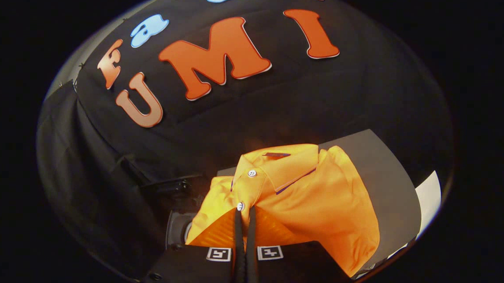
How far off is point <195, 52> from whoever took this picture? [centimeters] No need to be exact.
39 centimeters or so.
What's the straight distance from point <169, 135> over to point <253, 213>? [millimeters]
About 709 millimeters.
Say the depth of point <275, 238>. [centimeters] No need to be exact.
About 7 centimeters.
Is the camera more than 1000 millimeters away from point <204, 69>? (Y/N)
N
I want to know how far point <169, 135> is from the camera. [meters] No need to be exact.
Depth: 0.66 meters.
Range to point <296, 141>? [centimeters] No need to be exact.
That's 67 centimeters.
